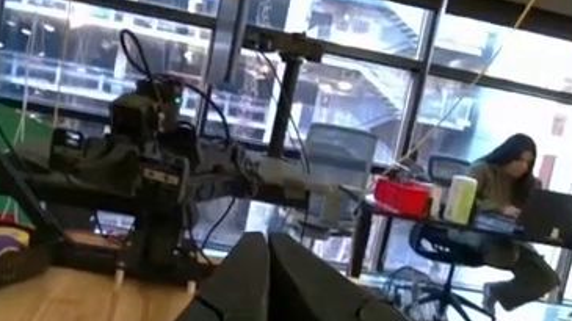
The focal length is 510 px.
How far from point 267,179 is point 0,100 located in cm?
296.2

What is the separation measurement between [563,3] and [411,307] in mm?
2499

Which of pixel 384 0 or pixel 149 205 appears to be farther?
pixel 384 0

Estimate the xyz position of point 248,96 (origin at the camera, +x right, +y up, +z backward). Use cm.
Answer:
(-26.9, 44.2, -351.5)

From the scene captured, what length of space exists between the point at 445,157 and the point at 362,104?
0.710 metres

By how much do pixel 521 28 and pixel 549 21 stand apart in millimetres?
226

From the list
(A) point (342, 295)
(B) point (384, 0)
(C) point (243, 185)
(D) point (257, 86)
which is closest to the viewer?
(A) point (342, 295)

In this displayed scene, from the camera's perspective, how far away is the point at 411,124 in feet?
12.735

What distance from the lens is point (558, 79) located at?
410.2 centimetres

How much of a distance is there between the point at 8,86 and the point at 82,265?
3.158 metres

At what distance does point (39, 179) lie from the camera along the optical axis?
984 millimetres

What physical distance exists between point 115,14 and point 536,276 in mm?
3236

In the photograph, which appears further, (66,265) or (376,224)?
(376,224)

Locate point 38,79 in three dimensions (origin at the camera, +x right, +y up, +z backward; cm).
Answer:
(-173.8, 57.3, -338.5)

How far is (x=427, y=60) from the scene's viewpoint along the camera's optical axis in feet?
12.645

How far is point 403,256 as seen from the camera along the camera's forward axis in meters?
3.515

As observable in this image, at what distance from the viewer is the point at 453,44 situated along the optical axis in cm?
389.9

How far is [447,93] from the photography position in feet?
12.886

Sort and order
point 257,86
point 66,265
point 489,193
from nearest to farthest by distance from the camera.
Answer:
point 66,265 → point 489,193 → point 257,86

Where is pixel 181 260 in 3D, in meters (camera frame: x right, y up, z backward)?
(-0.163, -0.155, -0.768)

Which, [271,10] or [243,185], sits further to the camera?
[271,10]

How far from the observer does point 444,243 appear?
10.962 feet

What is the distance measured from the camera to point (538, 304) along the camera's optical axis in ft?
11.985
